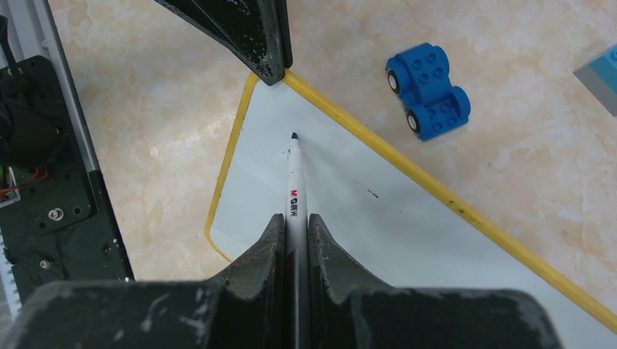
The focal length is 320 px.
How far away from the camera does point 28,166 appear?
32.8 cm

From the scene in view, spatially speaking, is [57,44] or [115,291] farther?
[57,44]

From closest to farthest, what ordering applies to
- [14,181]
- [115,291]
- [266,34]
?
1. [115,291]
2. [266,34]
3. [14,181]

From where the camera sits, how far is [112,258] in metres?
0.338

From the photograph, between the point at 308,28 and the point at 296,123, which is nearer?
the point at 296,123

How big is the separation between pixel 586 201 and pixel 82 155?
548 millimetres

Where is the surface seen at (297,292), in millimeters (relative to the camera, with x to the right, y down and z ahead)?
(-3, 35, 93)

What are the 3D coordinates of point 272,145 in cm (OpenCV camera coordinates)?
(-2.2, -1.8, 19.6)

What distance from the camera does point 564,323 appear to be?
0.153 meters

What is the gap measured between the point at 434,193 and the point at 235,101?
263 mm

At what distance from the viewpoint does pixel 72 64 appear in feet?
1.211

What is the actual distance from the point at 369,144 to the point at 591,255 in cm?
31.8

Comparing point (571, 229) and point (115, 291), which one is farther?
point (571, 229)

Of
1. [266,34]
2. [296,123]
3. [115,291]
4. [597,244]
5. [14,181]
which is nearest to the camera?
[115,291]

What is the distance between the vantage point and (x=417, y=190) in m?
0.159

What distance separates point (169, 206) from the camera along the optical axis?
344mm

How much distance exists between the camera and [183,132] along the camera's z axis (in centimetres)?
35.3

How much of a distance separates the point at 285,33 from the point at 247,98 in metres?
0.048

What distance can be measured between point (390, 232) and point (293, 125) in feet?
0.273

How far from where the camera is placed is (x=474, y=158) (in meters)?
0.335

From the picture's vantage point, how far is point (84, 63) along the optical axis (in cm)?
36.9

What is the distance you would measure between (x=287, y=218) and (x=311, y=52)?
0.273 metres

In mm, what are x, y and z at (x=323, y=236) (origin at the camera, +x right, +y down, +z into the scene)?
(5, 21, 108)
